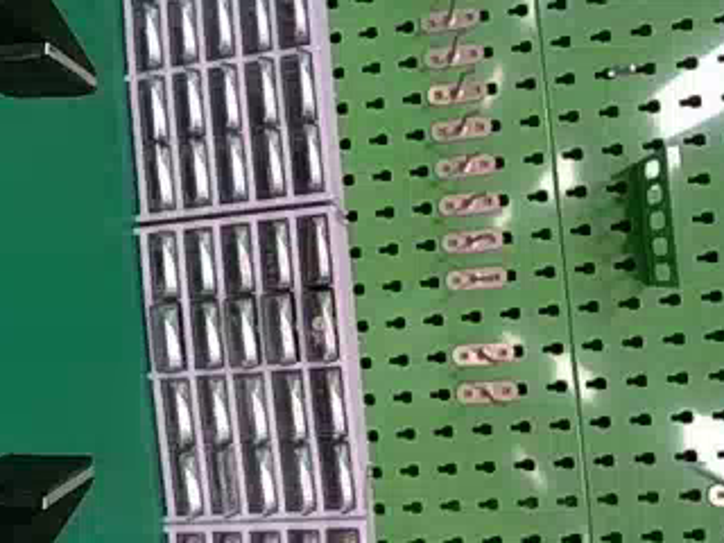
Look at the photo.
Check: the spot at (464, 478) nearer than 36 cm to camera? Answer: No.
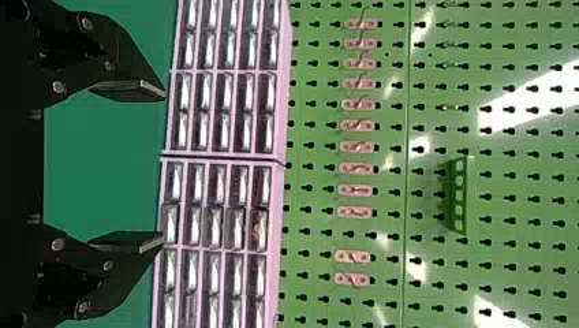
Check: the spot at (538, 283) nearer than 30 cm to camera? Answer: No.
